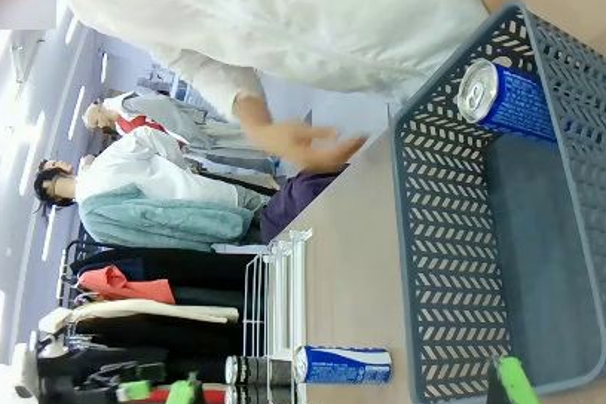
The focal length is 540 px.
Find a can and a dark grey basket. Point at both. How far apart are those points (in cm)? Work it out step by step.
Can: at (318, 364), depth ≈ 67.3 cm
Dark grey basket: at (535, 244), depth ≈ 51.9 cm
Gap in the image plane ≈ 28.6 cm
Depth gap = 67.3 - 51.9 = 15.4 cm
Straight-line distance = sqrt(gap in the image plane^2 + depth gap^2) = sqrt(28.6^2 + 15.4^2) = 32.5 cm
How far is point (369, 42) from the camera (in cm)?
71.0
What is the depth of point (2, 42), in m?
3.536
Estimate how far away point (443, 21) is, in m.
0.704
